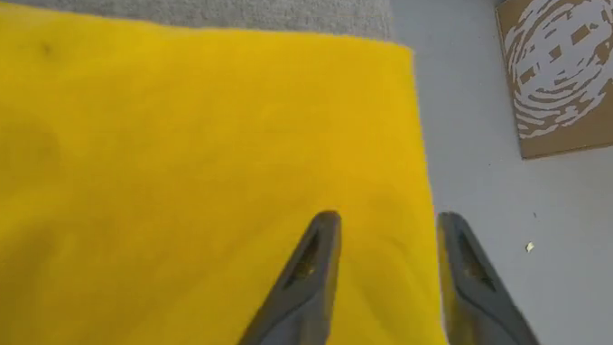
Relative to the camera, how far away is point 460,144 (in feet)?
1.917

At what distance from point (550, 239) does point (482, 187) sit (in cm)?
14.6

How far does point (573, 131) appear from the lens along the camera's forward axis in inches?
21.11

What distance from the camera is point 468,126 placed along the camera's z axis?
0.592 m

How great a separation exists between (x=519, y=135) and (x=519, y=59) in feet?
0.370

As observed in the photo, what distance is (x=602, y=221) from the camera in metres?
0.655

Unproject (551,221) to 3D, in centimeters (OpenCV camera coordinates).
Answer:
(36.5, 7.5, 62.0)

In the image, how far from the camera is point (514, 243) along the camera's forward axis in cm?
59.2

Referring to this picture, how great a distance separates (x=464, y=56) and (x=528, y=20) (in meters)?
0.105

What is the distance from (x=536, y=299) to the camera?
1.942 ft

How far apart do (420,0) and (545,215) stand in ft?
1.192

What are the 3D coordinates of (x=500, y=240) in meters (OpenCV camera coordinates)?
(0.267, 0.095, 0.585)

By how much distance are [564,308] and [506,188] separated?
0.205m

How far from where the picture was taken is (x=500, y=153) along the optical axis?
1.983 ft

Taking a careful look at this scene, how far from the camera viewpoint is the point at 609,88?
1.598 ft

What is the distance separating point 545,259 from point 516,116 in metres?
0.216

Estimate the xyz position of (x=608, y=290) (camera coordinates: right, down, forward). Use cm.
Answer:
(47.7, 19.0, 64.0)

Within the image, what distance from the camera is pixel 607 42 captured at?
0.484 m
